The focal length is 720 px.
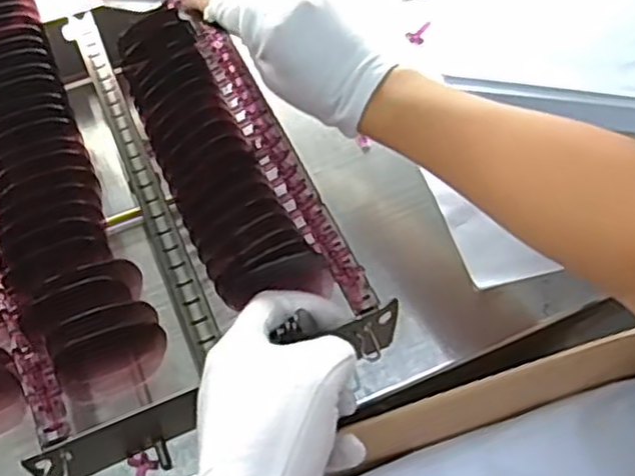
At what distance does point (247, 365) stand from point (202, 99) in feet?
0.585

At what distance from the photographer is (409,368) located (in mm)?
448

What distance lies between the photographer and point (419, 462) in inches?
16.37

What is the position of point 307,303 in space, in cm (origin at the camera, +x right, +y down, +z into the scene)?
(-0.6, 3.3, 37.1)

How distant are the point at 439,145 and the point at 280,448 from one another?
0.195 metres

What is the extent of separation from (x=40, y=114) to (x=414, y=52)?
304mm

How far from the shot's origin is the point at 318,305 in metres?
0.375

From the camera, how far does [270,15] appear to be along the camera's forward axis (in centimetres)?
41.9

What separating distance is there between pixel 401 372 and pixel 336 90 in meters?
0.175

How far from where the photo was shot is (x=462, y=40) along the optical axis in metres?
0.575

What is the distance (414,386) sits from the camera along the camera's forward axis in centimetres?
44.5

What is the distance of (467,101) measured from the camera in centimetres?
39.8

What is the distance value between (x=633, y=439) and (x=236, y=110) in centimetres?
30.5

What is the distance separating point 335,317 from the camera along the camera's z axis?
380 millimetres

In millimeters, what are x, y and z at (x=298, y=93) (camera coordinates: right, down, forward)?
(-12, -90, 441)

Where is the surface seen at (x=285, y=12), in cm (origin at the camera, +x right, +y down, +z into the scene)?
(-1.9, -13.4, 41.9)

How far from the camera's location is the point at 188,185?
0.416 metres
